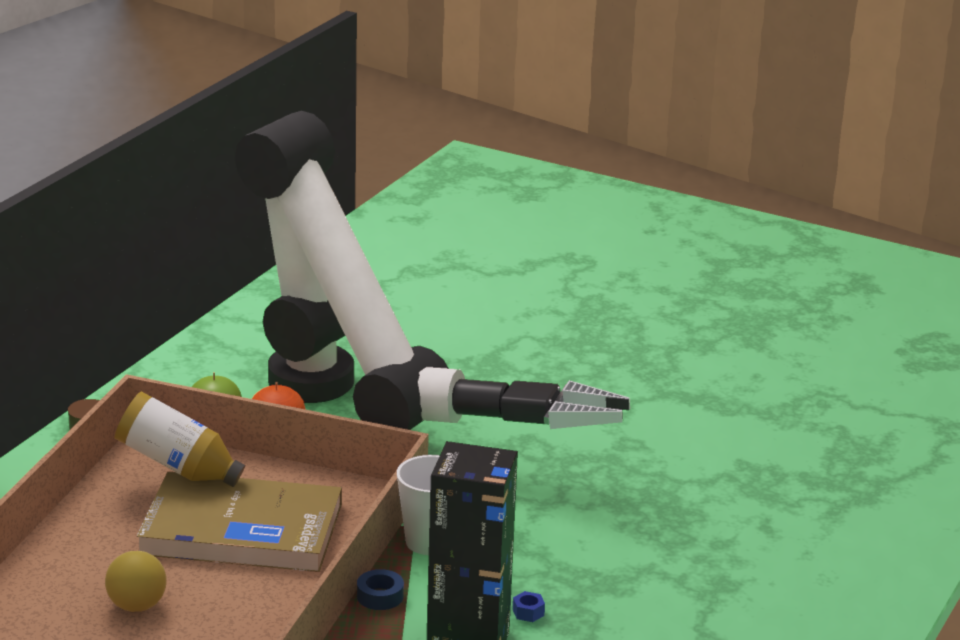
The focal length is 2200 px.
What's the range from the camera to the book at (242, 522) in feet? A rough figure will do. Write numbers in words.
=> Eight feet.
Give me the range from the camera to the box at (471, 543). [feet] A rough figure will do. Write numbers in words.
=> Seven feet.
Tell me the distance from the camera to the bottle at (176, 441). [feet] A rough figure will do. Write numbers in words.
=> Eight feet.
camera to the spot at pixel (833, 323) distance pls
[feet] A rough figure will do. Write numbers in words.
=> Ten feet.
What's farther from the viewpoint: the spot at pixel (607, 195) or the spot at pixel (680, 534)?
=> The spot at pixel (607, 195).
Check: the spot at pixel (389, 325) nearer than 4 feet to camera?
=> No.
